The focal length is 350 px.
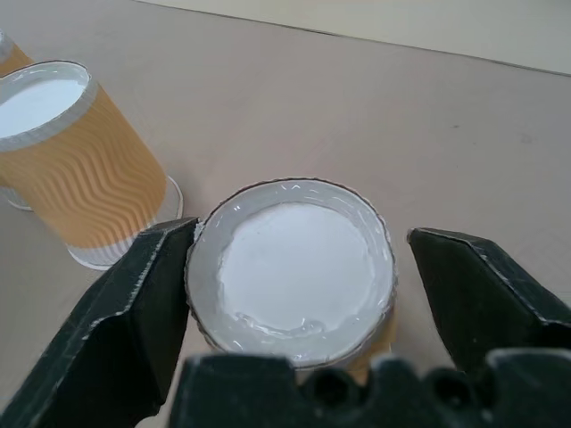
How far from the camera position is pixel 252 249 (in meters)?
0.089

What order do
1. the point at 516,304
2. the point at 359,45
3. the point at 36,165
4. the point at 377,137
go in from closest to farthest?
the point at 516,304 → the point at 36,165 → the point at 377,137 → the point at 359,45

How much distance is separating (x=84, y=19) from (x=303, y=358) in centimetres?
47.9

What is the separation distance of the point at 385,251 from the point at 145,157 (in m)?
0.147

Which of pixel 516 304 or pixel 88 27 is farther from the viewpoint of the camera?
pixel 88 27

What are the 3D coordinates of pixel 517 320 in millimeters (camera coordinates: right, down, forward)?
(42, 19, 62)

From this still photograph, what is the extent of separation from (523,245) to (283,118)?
0.539 ft

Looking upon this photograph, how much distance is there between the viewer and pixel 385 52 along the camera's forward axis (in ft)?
0.939

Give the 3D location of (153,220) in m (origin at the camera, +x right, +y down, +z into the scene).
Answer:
(-0.071, 0.005, 0.197)

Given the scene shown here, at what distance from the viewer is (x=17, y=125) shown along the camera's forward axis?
0.462ft

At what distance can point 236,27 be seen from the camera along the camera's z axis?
34.3cm

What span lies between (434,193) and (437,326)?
12.0cm

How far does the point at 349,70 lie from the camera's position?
276mm

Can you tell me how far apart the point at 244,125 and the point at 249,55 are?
0.310 ft

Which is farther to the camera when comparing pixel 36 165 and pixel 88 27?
pixel 88 27

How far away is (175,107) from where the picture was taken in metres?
0.275

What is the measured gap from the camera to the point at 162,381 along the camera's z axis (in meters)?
0.069

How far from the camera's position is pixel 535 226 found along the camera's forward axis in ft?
0.574

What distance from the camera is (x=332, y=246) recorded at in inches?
3.44

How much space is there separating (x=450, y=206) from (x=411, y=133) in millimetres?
61

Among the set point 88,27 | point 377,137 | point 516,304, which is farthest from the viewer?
point 88,27

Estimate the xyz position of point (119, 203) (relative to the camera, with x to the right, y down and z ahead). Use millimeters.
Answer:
(-80, -4, 175)

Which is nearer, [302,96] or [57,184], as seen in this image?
[57,184]
